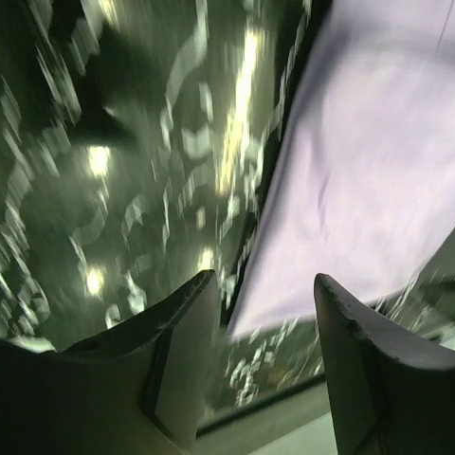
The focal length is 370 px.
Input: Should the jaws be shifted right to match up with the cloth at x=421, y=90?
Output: yes
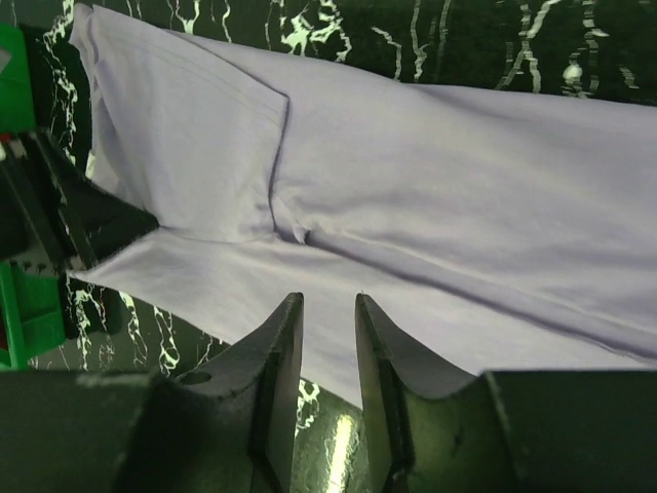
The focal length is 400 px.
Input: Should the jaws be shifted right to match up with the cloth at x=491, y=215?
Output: yes
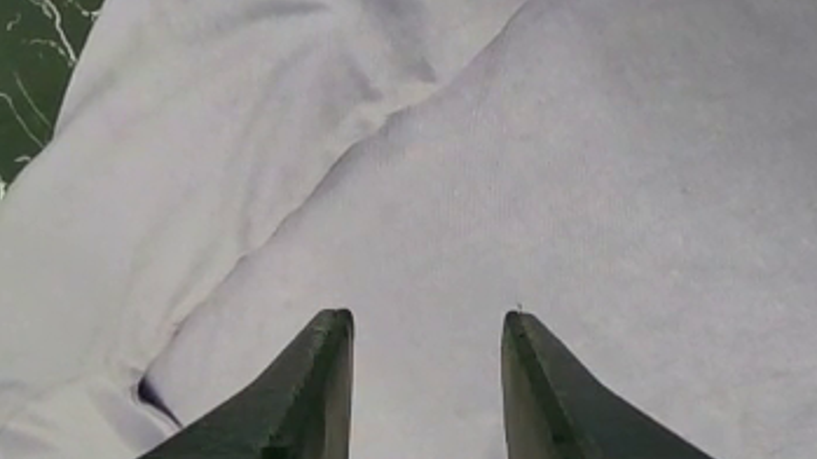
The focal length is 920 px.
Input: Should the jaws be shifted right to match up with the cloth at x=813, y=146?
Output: yes
